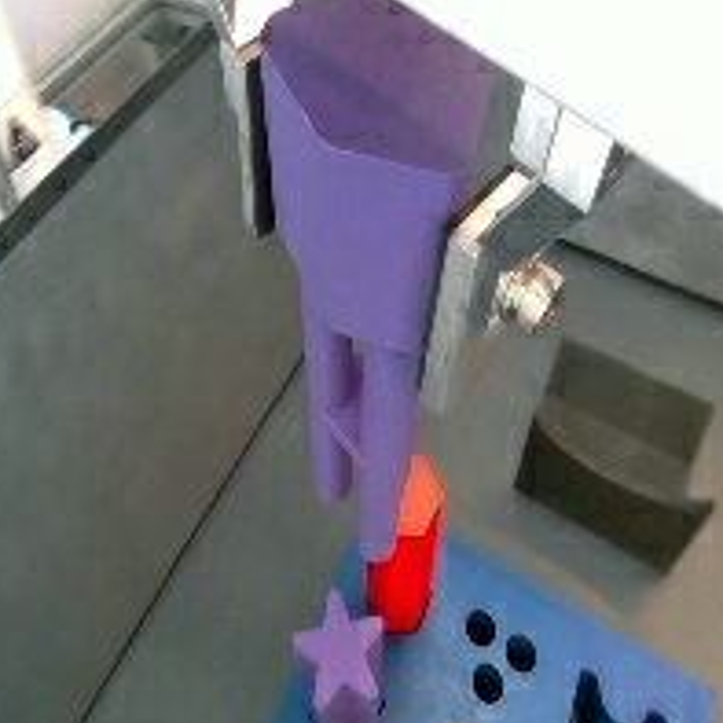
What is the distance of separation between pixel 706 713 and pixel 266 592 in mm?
291

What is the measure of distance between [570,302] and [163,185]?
385 mm

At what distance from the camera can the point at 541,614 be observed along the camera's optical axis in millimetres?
372

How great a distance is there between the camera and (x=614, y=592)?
430mm

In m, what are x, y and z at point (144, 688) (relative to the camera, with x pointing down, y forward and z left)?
(0.179, 0.398, 0.158)

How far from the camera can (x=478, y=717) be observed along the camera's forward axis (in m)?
0.342

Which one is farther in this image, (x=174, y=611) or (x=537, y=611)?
(x=174, y=611)

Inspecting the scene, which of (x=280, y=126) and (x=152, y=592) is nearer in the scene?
(x=280, y=126)

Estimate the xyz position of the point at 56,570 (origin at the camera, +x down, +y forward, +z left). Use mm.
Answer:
(111, 384, 215)

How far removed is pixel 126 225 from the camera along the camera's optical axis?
0.443 m

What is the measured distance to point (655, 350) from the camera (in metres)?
0.541

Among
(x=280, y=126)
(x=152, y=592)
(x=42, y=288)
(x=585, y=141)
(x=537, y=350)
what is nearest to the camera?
(x=585, y=141)

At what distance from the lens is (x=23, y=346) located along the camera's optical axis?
0.386m

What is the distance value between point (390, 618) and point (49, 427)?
0.843 ft

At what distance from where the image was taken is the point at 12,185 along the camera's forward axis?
0.532 metres

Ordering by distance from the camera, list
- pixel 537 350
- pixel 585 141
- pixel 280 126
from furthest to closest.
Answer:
pixel 537 350, pixel 280 126, pixel 585 141

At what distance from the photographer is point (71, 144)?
0.683m

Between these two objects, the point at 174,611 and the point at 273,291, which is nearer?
the point at 174,611

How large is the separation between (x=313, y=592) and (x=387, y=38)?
1.155 ft

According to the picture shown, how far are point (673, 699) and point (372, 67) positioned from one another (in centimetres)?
34.6

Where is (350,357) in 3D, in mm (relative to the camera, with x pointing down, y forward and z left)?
(-1, 186, 4)

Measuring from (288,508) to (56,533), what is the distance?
0.175 metres

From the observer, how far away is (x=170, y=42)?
2.975 ft
